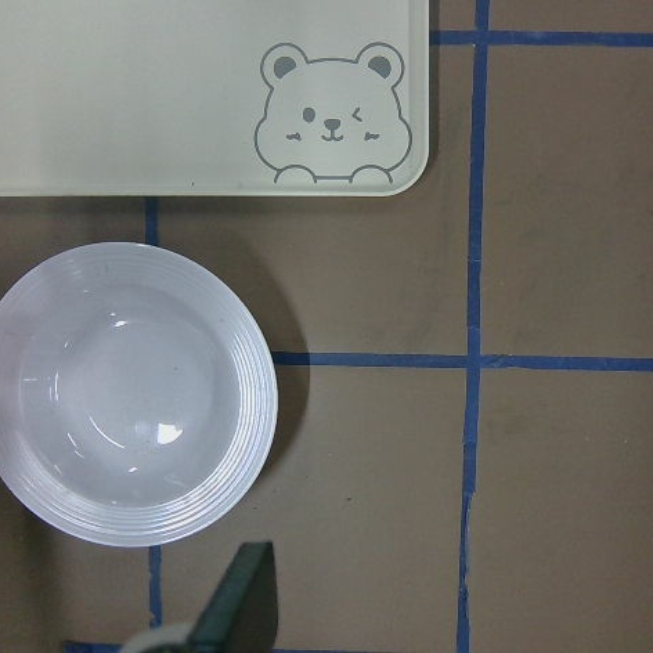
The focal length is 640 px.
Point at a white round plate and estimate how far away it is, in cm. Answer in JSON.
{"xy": [129, 425], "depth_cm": 49.3}
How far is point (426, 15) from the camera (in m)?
0.47
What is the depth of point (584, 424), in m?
0.50
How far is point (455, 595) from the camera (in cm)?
50.9
